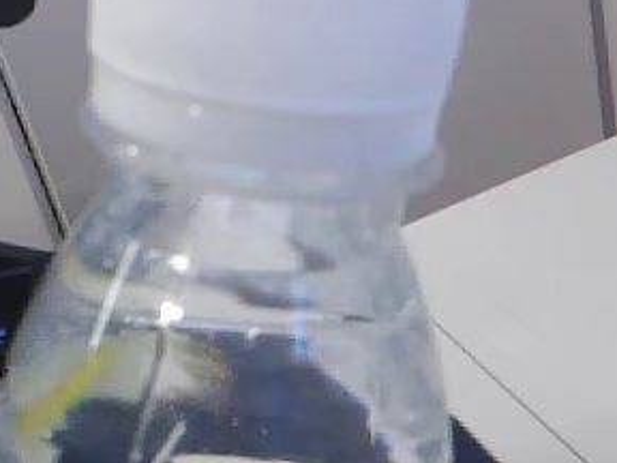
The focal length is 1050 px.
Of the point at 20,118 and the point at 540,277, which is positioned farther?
the point at 20,118

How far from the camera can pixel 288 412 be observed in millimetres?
100

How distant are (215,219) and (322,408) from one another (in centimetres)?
2.1

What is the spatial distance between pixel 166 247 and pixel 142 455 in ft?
0.066

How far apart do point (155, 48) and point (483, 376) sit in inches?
27.97

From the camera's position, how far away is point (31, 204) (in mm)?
1428

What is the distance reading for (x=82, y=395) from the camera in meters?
0.099

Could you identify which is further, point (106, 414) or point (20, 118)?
point (20, 118)

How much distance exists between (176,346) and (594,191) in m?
0.906

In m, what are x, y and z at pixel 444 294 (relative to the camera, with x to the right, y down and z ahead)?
(0.111, 0.052, 0.878)

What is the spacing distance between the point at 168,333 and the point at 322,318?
0.015 meters

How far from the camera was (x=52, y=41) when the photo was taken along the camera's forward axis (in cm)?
137.0

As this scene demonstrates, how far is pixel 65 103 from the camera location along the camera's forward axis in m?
1.414

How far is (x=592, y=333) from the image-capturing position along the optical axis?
0.798 meters

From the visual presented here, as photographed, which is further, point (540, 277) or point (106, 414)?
point (540, 277)

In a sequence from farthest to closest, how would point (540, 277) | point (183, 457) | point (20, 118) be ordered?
1. point (20, 118)
2. point (540, 277)
3. point (183, 457)

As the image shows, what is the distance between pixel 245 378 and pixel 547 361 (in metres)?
0.707

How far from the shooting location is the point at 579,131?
1615 mm

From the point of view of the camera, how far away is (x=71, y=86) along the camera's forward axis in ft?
4.616

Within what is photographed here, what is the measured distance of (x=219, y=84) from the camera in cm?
9.6

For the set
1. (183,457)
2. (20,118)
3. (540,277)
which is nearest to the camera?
(183,457)

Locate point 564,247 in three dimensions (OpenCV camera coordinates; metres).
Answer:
(0.211, 0.013, 0.902)

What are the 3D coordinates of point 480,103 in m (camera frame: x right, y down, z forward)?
(0.248, -0.185, 1.558)
